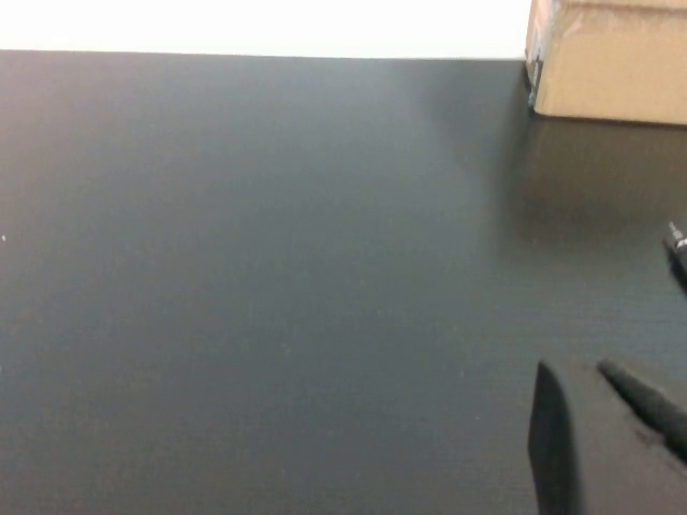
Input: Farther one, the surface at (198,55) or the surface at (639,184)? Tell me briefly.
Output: Probably the surface at (198,55).
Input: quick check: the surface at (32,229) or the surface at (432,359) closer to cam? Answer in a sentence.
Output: It's the surface at (432,359).
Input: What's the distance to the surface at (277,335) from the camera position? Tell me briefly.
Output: 32.8 centimeters.
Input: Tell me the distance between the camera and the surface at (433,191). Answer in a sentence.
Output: It's 42.4 centimeters away.
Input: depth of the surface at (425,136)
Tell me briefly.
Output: Roughly 47.8 centimeters.
